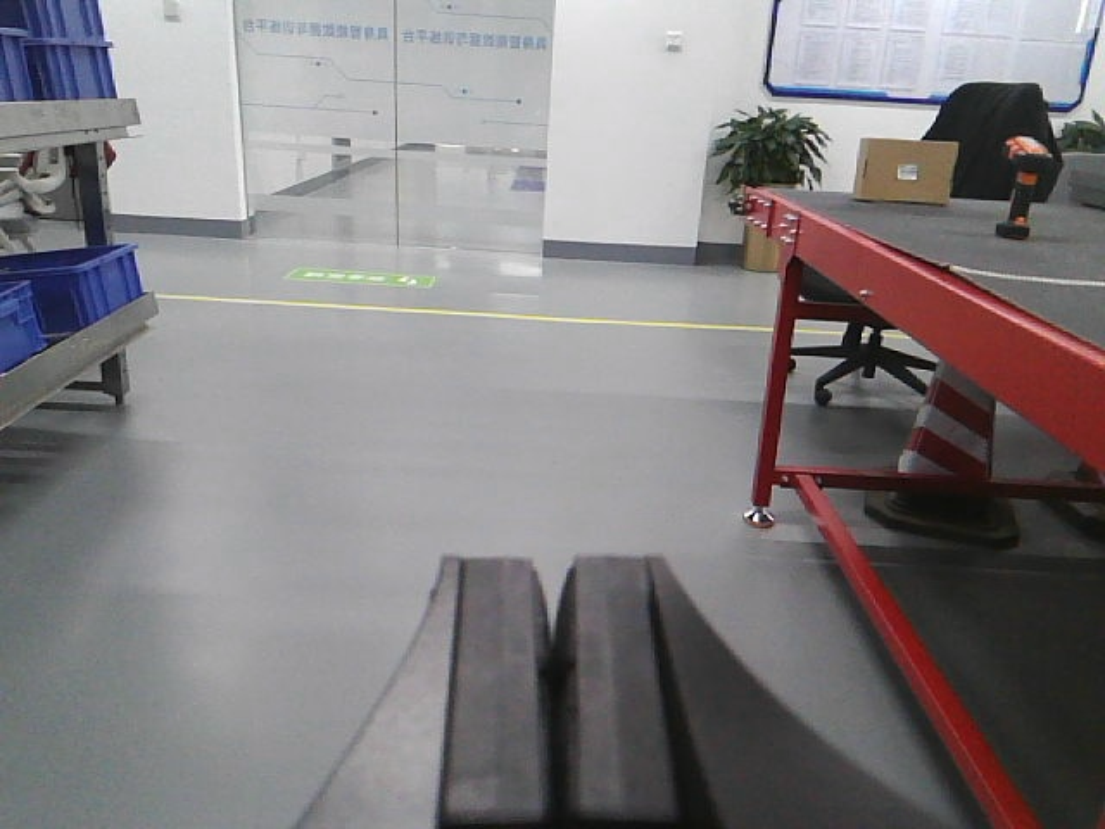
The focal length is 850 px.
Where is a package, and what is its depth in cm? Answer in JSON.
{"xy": [895, 171], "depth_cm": 210.8}
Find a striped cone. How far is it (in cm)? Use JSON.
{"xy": [953, 427], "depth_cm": 207.6}
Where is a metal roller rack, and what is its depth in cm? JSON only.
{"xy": [31, 125], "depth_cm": 182.4}
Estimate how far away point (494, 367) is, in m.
3.152
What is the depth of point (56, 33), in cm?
198.0
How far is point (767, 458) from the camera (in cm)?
205.4
